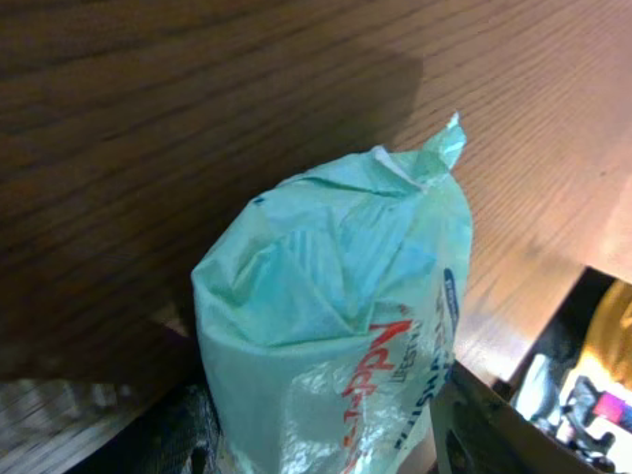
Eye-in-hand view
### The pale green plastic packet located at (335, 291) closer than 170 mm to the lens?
Yes.

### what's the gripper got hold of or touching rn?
a pale green plastic bag

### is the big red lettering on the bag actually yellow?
no, it's red

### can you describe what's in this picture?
A crumpled pale green plastic bag with red and dark lettering sits between dark gripper fingers over a brown wood-grain surface, with some blurry colourful items at the right edge.

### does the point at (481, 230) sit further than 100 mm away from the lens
Yes.

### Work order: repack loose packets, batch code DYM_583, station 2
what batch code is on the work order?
DYM_583

